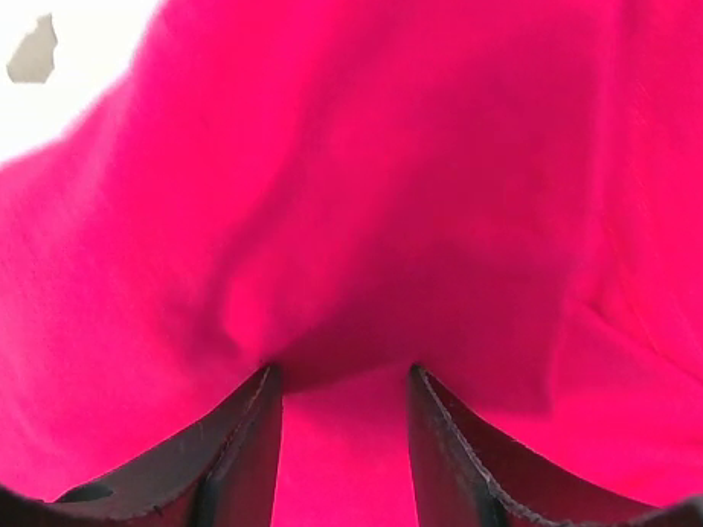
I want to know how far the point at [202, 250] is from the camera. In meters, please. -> approximately 0.135 meters
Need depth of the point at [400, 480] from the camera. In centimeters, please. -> approximately 15.4 centimeters
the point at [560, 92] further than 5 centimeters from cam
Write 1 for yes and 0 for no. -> 1
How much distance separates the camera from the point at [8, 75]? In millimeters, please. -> approximately 138 millimeters
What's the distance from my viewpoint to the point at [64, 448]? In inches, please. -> approximately 6.2 inches
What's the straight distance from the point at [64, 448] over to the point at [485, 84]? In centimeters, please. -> approximately 13.9 centimeters
